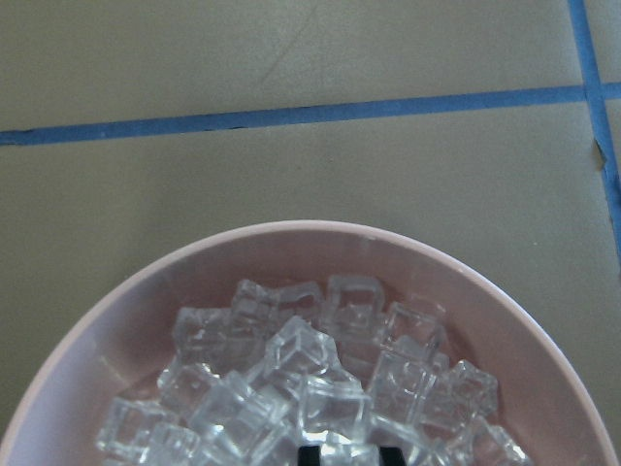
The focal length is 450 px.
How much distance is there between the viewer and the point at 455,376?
19.0 cm

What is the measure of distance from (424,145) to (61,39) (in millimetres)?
228

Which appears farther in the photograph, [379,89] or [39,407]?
[379,89]

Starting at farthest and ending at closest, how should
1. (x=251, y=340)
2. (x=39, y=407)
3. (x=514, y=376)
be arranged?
(x=251, y=340) > (x=514, y=376) > (x=39, y=407)

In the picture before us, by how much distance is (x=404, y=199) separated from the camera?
10.13 inches

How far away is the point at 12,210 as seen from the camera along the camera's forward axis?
0.255 m

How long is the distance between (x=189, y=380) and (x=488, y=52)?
24.8 cm

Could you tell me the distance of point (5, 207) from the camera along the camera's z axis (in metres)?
0.255

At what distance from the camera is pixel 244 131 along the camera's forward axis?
263 millimetres

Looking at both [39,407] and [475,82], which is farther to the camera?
[475,82]

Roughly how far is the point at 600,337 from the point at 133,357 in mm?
239

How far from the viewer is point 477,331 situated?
0.175 m

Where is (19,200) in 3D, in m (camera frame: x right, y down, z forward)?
(-0.167, -0.018, 0.256)

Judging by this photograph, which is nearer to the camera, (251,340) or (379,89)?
(251,340)

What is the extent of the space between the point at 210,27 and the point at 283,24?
0.045m

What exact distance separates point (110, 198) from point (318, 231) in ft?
0.510

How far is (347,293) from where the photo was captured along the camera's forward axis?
0.643 ft

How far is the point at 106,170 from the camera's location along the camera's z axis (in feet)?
0.849

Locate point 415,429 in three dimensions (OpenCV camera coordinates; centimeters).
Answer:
(4.3, 8.2, 18.5)

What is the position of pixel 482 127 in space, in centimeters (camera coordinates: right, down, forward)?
(10.1, -6.1, 26.4)

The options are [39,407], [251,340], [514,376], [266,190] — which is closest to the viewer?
[39,407]

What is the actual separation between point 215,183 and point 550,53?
0.217 meters

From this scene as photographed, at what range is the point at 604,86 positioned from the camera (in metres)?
0.269
